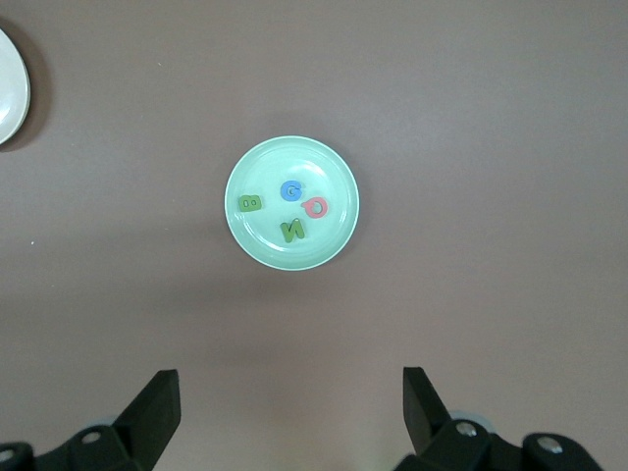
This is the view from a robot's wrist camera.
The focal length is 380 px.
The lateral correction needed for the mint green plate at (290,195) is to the left.
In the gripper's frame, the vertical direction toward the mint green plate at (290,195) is up.
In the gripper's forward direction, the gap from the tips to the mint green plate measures 425 mm.
